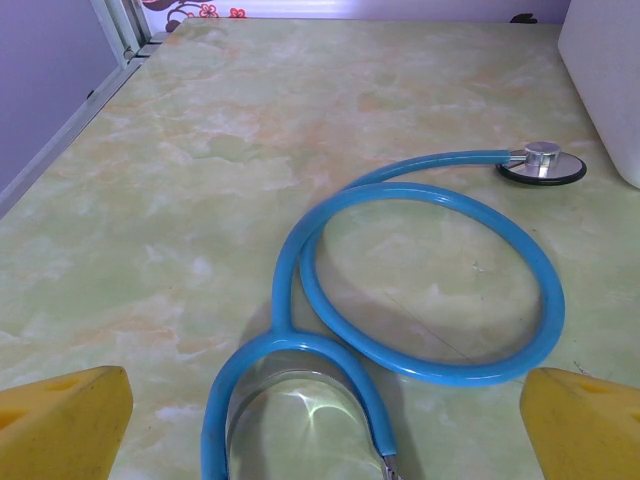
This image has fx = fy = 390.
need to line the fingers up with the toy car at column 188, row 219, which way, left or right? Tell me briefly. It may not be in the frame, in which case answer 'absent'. absent
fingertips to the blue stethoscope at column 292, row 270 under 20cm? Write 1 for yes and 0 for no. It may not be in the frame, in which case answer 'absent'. 1
